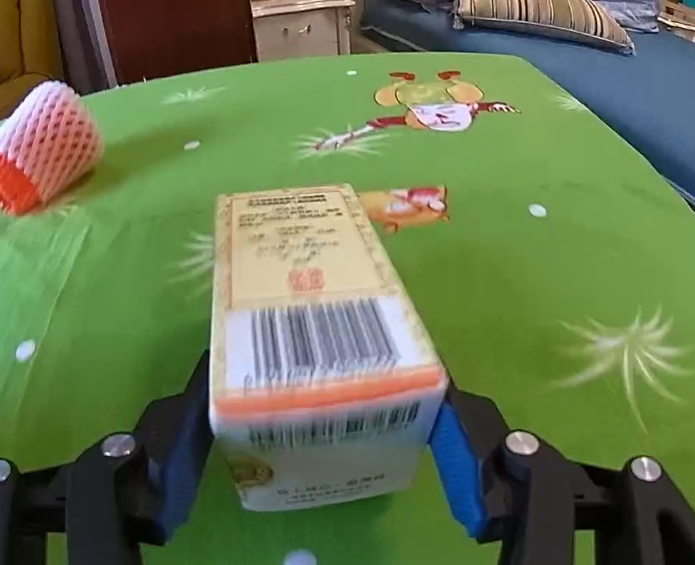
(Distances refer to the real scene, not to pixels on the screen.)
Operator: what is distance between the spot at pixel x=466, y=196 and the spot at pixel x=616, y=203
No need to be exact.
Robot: 101 mm.
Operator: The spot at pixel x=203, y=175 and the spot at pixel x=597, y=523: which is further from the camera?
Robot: The spot at pixel x=203, y=175.
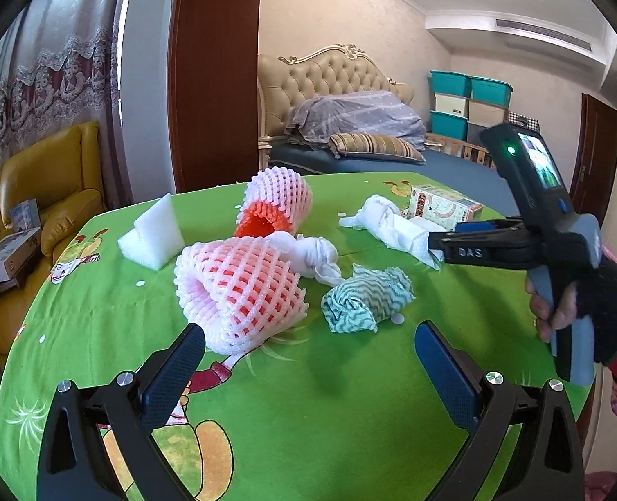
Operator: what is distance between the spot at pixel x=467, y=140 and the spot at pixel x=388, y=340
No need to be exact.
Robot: 3567 mm.
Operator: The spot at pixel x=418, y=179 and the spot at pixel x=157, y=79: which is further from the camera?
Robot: The spot at pixel x=157, y=79.
